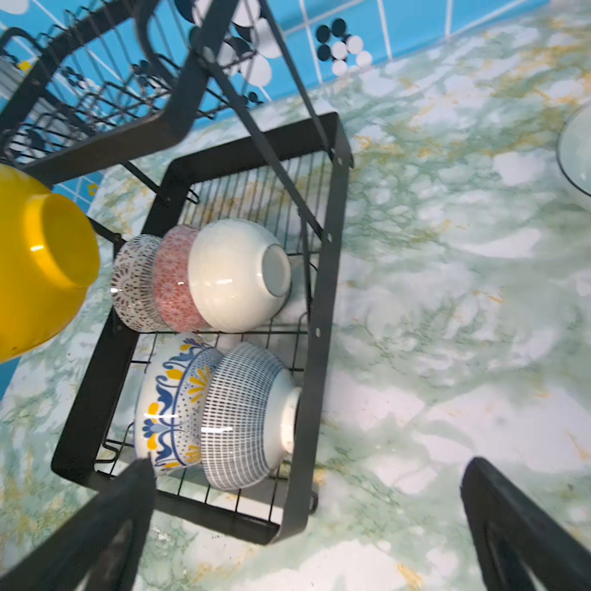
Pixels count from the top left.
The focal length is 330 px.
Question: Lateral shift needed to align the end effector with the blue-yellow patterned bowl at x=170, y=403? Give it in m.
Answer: 0.105 m left

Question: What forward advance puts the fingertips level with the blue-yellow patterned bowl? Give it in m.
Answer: 0.136 m

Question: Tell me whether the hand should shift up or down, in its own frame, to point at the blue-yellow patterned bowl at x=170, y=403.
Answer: down

